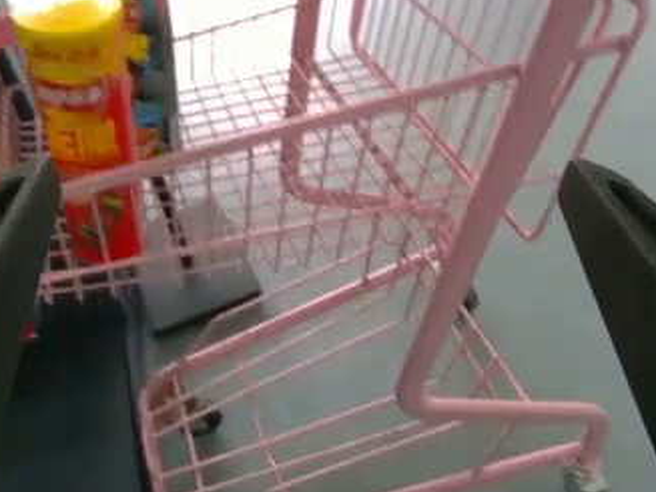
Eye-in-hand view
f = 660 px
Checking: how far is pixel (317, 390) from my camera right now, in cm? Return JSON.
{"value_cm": 113.0}
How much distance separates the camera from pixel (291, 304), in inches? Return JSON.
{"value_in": 50.9}
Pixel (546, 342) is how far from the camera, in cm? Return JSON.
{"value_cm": 119.6}
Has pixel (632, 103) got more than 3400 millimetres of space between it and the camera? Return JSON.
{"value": false}
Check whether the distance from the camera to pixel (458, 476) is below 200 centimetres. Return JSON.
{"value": true}
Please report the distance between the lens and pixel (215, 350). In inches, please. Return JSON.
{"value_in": 42.7}
